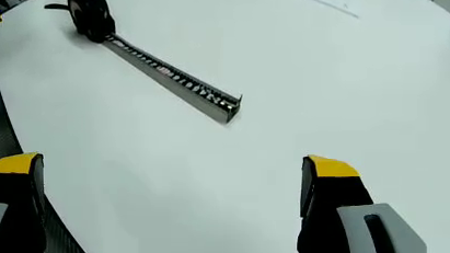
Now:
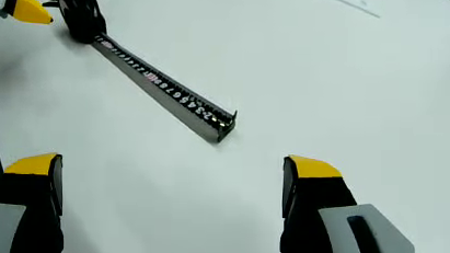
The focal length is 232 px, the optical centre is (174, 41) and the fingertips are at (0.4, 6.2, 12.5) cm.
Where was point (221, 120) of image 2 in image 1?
[229, 104]
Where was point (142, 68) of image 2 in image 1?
[155, 63]
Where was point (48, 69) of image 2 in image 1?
[62, 66]
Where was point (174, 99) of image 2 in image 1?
[187, 88]
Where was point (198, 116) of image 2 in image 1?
[209, 101]
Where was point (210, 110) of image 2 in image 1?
[219, 96]
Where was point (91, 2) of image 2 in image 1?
[102, 4]
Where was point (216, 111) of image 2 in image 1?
[223, 96]
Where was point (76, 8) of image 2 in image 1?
[88, 9]
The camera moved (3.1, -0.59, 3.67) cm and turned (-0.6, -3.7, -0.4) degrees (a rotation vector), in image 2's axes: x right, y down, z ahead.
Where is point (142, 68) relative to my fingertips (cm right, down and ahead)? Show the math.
Same point in image 1: (155, 63)
Lens distortion: small
With the camera's turn undone = (155, 63) rotated by (0.6, 3.7, 0.4) degrees = (170, 60)
Disparity in x = 170 - 142 = 28 px
Pixels from centre = 170 - 174 = -4 px
Depth = (focal length * move right - pixels from centre * move ahead) / disparity = (232 * 3.1 - (-4) * 3.67) / 28 = (719.2 - (-14.68)) / 28 = 733.88 / 28 = 26.2 cm
Right of the camera = (x - centre x) * depth / focal length = (142 - 174) * 26.2 / 232 = -3.6 cm
Down from the camera = (y - centre y) * depth / focal length = (68 - 41) * 26.2 / 232 = 3.0 cm
From the fingertips = (right, down, depth) - fingertips = (-3.6, 3.0, 26.2) - (0.4, 6.2, 12.5) = (-4.0, -3.2, 13.7) cm
Is that point where the fingertips would close? no
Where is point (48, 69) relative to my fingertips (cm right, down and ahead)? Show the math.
Same point in image 1: (62, 66)
Lens distortion: too large to triangulate
Depth by eye ~ 30.1 cm
Right of the camera ~ -18.2 cm
Down from the camera ~ 4.1 cm
From the fingertips = (right, down, depth) - fingertips = (-18.2, 4.1, 30.1) - (0.4, 6.2, 12.5) = (-18.6, -2.1, 17.6) cm
Is that point where the fingertips would close? no
